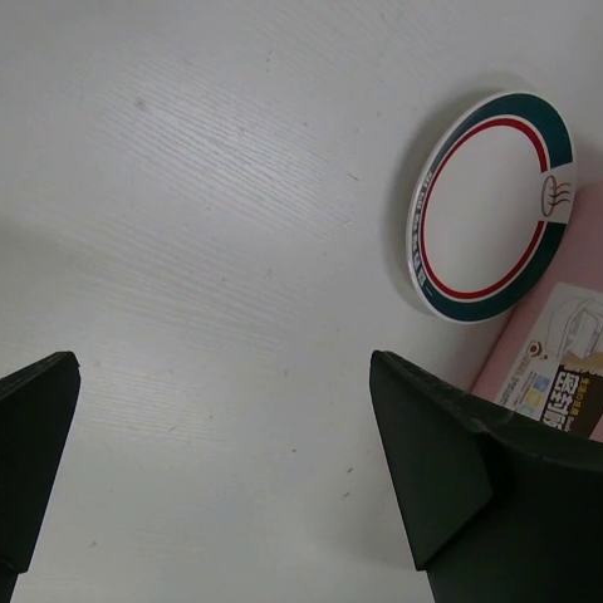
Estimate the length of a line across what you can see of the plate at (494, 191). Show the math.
Actual span ~ 17.5 cm
Opposite edges: (453, 321), (528, 93)
Apparent span = sqrt((528 - 453)**2 + (321 - 93)**2) = 240 px
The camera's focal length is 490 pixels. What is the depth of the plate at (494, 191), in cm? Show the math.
Distance = focal length * actual span / apparent span = 490 * 17.5 / 240 = 35.7 cm
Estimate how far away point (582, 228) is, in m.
0.411
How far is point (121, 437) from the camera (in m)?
0.323
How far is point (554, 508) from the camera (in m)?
0.063
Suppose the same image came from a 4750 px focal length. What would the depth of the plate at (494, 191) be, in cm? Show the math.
Distance = focal length * actual span / apparent span = 4750 * 17.5 / 240 = 346.4 cm
